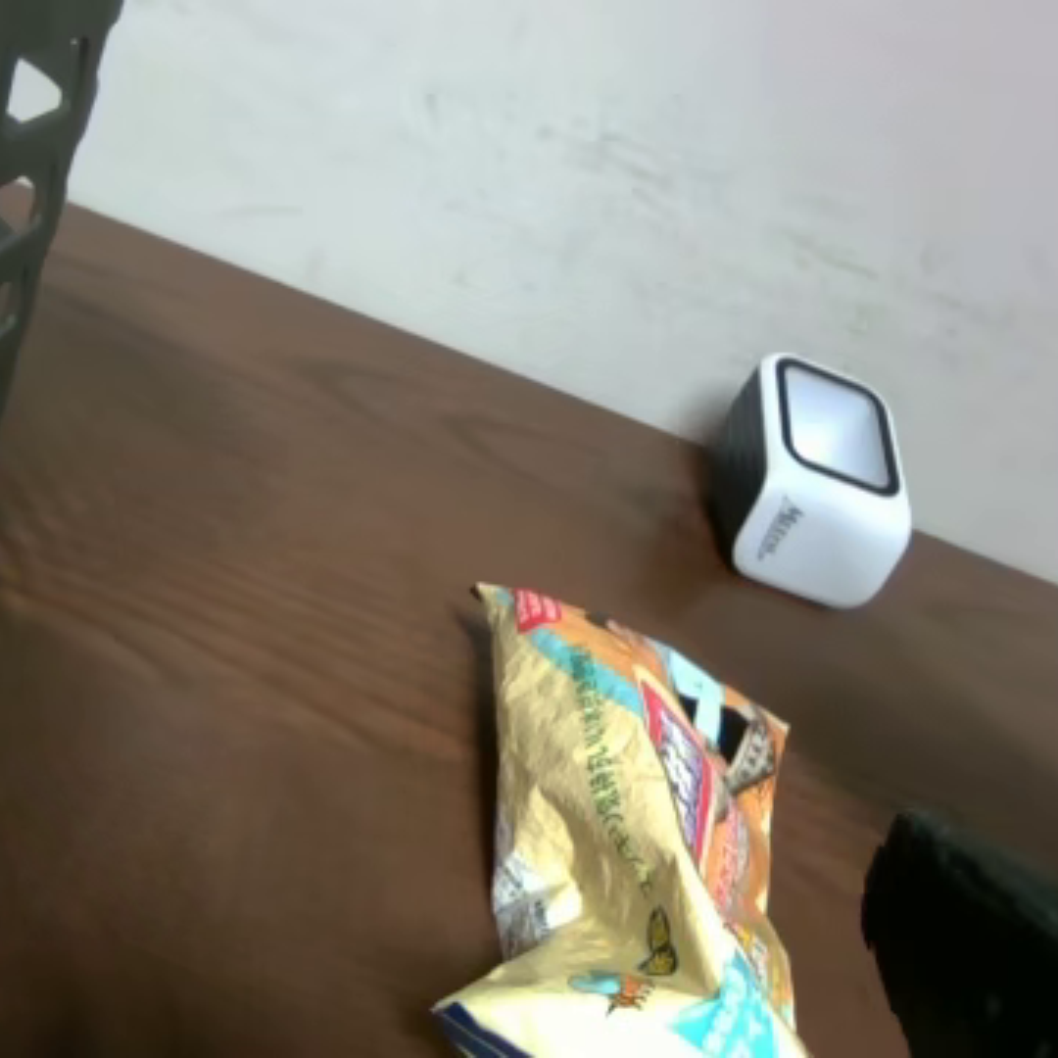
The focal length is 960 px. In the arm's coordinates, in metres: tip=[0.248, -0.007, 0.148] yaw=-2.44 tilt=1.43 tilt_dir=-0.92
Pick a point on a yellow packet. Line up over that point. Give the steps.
Yellow packet: pixel (642, 971)
Where the gripper would land: below the image
Error right in the image ~ 0.097 m
Error up in the image ~ 0.063 m
Image right, in the arm's axes = (cos(yaw), sin(yaw)) = (cos(-2.44), sin(-2.44)) = (-0.764, -0.645)
Image up, in the arm's axes = (-sin(yaw), cos(yaw)) = (0.645, -0.764)
Move = error right * image right + error up * image up = 0.097 * (-0.764, -0.645) + 0.063 * (0.645, -0.764) = (-0.033, -0.111) m
Goal = tip + move = (0.248, -0.007) + (-0.033, -0.111) = (0.215, -0.118) m
Distance to move = sqrt((-0.033)**2 + (-0.111)**2) = 0.116 m
Already lined up (within 0.02 m)? 0.116 >= 0.02, so no
